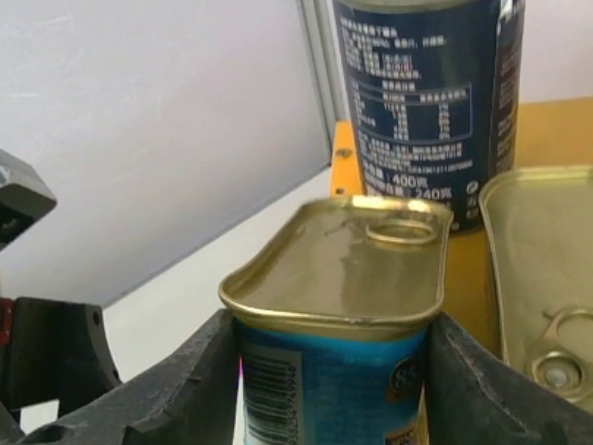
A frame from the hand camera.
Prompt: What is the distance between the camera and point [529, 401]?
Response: 8.4 centimeters

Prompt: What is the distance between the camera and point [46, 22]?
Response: 66.0 centimeters

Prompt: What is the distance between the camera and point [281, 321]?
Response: 12.5 centimeters

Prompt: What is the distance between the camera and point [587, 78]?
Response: 54.0 centimeters

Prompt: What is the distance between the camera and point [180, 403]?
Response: 8.9 centimeters

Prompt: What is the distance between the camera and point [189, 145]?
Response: 82.8 centimeters

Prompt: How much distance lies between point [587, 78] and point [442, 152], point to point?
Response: 40.3 centimeters

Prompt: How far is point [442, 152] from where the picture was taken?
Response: 22.5 centimeters

